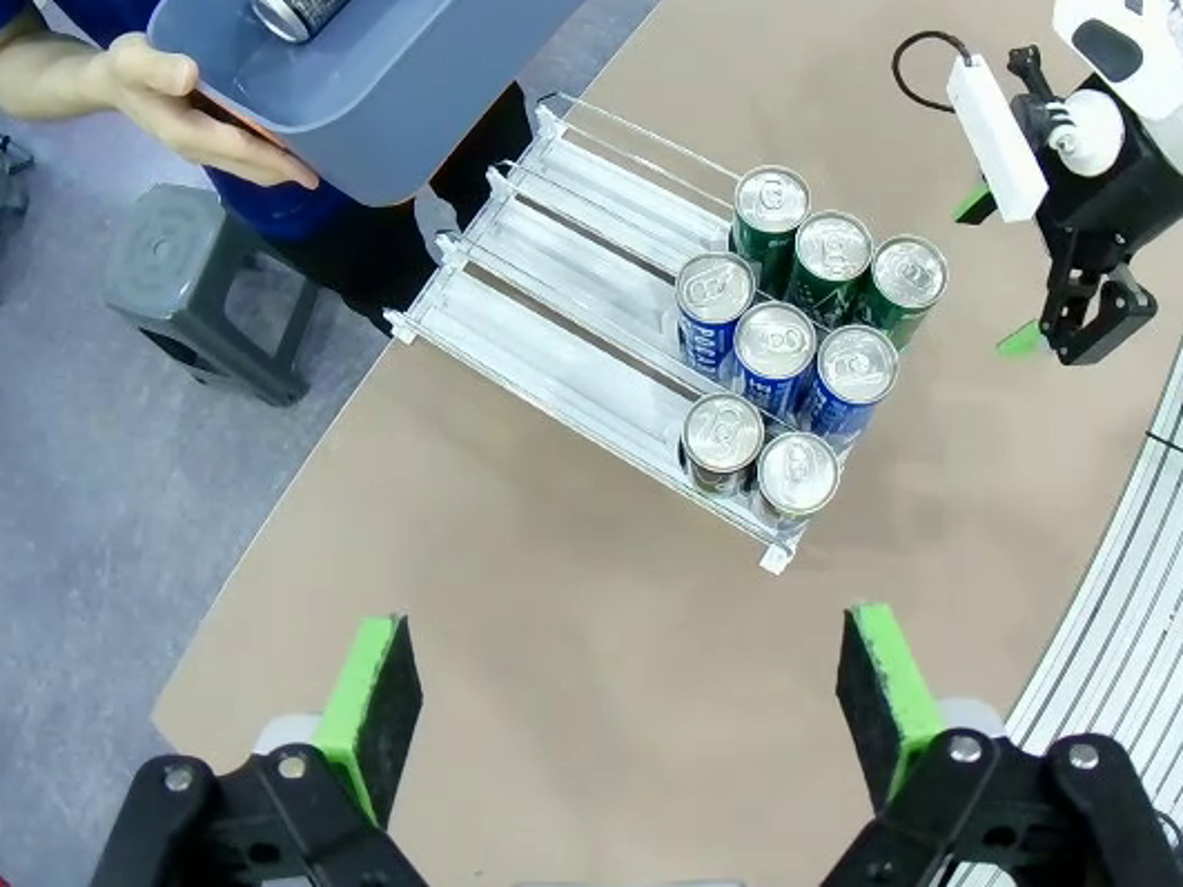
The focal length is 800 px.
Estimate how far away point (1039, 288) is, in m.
0.63
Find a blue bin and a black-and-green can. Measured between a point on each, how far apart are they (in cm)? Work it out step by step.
Blue bin: pixel (382, 112), depth ≈ 37.4 cm
Black-and-green can: pixel (771, 192), depth ≈ 52.6 cm
Offset in the image plane ≈ 22.0 cm
Depth offset = 52.6 − 37.4 = 15.2 cm
Total distance = √(offset in the image plane² + depth offset²) = √(22.0² + 15.2²) = 26.7 cm
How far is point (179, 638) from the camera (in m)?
1.49
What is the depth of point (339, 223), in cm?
76.2
